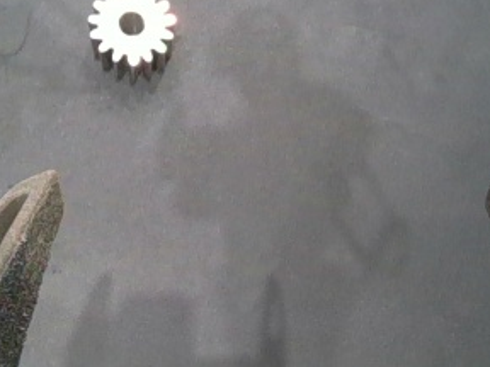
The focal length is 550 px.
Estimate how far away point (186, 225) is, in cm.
34.1
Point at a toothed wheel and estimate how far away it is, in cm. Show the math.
Pixel: (131, 22)
Endpoints: (91, 24), (173, 39)
Apparent size = √((173 - 91)² + (39 - 24)²) = 83 px
Actual size ≈ 4.8 cm
Depth = focal length × actual size / apparent size = 550 × 4.8 / 83 = 31.8 cm
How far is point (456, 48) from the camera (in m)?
0.379
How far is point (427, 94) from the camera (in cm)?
37.2
